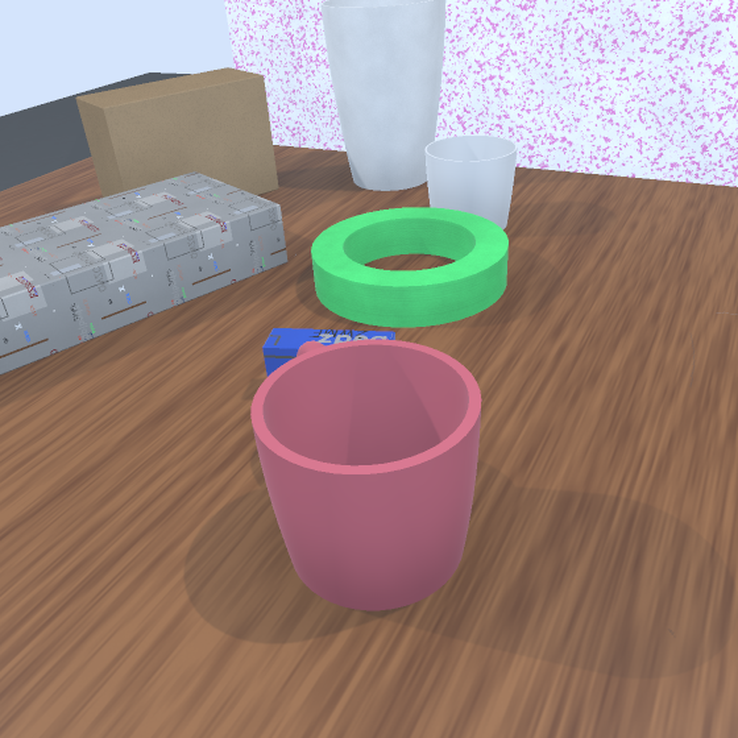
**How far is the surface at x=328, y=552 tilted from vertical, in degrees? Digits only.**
5

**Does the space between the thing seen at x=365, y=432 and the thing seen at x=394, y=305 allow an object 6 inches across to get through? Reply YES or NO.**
NO

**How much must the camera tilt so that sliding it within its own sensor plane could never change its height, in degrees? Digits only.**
57

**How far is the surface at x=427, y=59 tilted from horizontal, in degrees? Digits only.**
85

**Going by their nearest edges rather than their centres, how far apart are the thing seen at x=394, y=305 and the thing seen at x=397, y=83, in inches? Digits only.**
4

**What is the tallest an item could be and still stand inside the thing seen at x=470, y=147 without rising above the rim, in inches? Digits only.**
2

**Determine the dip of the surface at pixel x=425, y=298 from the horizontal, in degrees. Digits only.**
90

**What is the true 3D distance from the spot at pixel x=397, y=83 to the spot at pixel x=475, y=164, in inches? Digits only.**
4

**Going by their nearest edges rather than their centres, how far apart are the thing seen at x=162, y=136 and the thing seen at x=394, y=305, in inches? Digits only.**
6

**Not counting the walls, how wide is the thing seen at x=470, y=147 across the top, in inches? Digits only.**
2

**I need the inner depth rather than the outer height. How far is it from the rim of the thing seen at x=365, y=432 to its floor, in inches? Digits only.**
2

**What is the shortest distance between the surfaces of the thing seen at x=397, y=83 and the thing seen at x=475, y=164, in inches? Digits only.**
2

